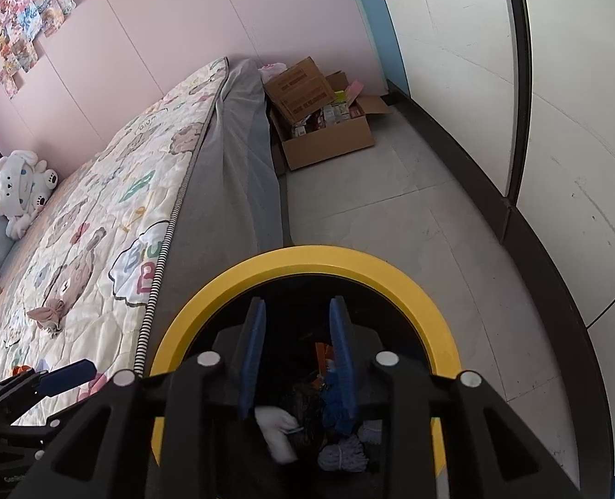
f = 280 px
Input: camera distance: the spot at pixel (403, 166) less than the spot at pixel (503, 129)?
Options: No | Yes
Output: No
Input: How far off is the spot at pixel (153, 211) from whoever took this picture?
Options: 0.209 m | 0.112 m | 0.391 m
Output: 0.391 m
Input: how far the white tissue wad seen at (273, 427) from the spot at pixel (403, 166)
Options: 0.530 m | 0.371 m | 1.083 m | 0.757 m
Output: 1.083 m
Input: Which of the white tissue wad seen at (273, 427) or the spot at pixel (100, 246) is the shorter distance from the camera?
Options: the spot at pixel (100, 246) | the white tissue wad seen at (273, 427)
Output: the white tissue wad seen at (273, 427)
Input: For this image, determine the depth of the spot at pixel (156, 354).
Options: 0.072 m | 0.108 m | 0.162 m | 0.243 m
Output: 0.243 m
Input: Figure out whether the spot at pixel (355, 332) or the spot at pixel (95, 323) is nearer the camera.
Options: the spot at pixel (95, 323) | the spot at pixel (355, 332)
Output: the spot at pixel (355, 332)
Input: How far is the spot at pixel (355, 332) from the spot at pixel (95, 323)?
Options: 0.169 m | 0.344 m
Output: 0.344 m
